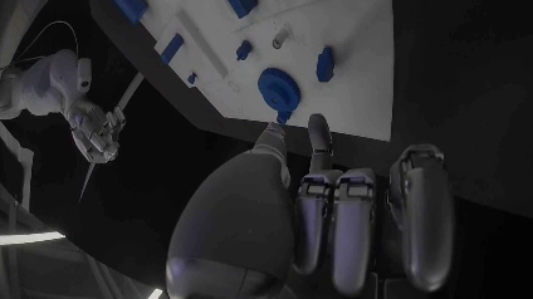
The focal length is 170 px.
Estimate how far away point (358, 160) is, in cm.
28.8
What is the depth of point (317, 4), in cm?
11.7
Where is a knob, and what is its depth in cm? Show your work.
Location: (278, 89)
Edge pixels: (267, 102), (296, 82)
Size in the image = √((296 - 267)² + (102 - 82)²) = 35 px
Real size ≈ 4.6 cm
Depth = focal length × real size / size in the image = 170 × 4.6 / 35 = 22.3 cm
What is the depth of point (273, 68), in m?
0.204
